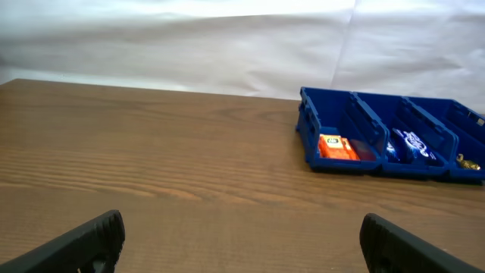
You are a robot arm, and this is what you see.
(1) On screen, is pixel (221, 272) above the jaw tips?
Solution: No.
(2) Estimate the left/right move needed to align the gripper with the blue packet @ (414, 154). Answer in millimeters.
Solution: Probably 248 mm right.
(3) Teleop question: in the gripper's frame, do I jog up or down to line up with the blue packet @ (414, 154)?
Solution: The gripper should go down.
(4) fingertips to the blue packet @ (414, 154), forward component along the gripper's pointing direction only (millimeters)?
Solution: 258 mm.
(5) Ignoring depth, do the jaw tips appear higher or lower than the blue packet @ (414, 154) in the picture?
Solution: In the picture, the jaw tips appear lower than the blue packet @ (414, 154).
